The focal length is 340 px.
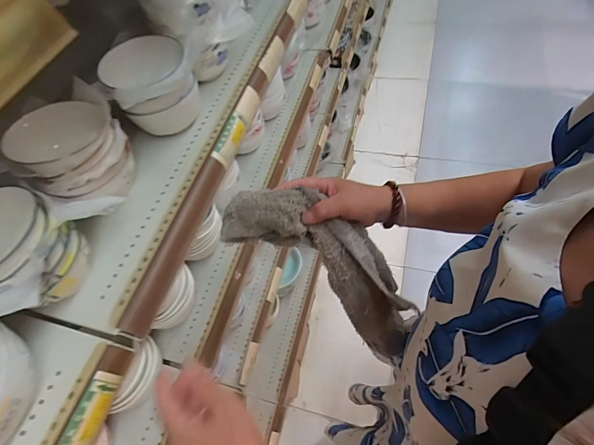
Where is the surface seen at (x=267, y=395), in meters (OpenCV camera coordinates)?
(-0.090, 0.530, 1.035)

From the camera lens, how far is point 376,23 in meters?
2.271

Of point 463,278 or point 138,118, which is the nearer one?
point 463,278

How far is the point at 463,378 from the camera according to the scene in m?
0.240

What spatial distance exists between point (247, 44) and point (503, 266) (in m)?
0.608

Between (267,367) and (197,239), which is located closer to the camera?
(197,239)

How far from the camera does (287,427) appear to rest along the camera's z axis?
1.102 meters

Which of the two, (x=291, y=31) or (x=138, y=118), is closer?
(x=138, y=118)

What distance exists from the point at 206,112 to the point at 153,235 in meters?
0.237

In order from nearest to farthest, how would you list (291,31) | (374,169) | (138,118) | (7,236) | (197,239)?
(7,236) < (138,118) < (197,239) < (291,31) < (374,169)

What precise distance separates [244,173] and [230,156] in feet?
0.791

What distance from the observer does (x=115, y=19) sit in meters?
0.560

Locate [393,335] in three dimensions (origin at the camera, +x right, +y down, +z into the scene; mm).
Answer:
(131, 152, 457)

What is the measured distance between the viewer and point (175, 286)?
577mm

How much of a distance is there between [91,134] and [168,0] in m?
0.226

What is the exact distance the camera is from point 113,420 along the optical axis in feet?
1.798

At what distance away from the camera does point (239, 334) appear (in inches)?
34.25

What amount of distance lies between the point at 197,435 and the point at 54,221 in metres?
0.276

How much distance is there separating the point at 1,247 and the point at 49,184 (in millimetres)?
90

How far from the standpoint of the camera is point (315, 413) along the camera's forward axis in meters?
1.137

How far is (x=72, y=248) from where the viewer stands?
394 millimetres

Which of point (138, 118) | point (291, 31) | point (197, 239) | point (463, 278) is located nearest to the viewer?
point (463, 278)

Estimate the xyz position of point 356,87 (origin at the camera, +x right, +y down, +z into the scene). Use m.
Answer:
(0.298, -0.675, 1.691)
